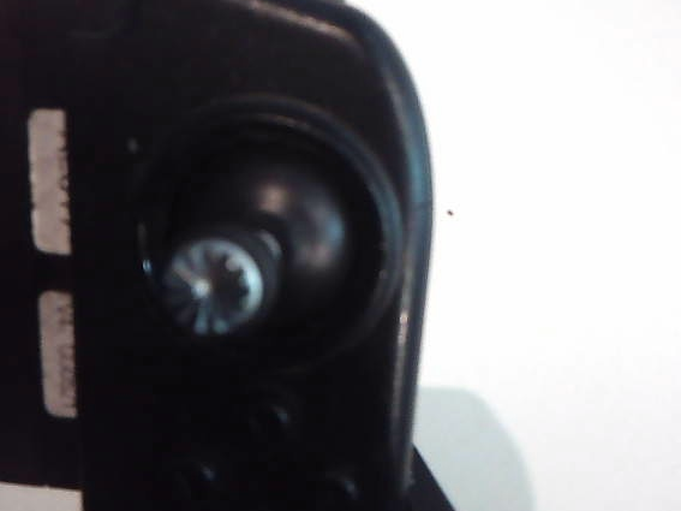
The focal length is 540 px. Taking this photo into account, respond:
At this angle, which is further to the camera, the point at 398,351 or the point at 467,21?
the point at 467,21

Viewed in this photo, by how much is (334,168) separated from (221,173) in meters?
0.014

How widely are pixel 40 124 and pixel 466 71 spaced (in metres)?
0.069

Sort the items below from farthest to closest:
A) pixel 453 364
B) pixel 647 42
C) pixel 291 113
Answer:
1. pixel 453 364
2. pixel 647 42
3. pixel 291 113

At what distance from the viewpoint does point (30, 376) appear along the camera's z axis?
0.085 m

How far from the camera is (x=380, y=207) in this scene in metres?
0.068

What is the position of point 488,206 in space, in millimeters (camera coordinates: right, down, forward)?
(28, -9, 104)

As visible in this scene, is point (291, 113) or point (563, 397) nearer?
point (291, 113)

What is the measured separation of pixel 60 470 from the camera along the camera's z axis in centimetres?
8.9

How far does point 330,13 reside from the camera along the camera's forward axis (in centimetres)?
6.7

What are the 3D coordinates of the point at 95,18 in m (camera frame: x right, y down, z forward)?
(-0.031, -0.030, 0.069)

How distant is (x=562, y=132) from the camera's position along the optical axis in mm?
99

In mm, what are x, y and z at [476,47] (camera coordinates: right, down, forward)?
(24, -36, 96)

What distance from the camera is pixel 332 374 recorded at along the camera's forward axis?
0.072m

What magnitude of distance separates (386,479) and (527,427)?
2.08 inches

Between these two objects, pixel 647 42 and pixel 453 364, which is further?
pixel 453 364

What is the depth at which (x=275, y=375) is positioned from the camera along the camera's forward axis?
0.072m

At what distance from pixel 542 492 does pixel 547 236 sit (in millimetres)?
58

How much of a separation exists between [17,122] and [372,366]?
0.060 meters

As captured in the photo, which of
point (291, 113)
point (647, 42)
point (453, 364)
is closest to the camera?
point (291, 113)

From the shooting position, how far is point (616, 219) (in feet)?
0.339

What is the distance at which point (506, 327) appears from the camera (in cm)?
11.1
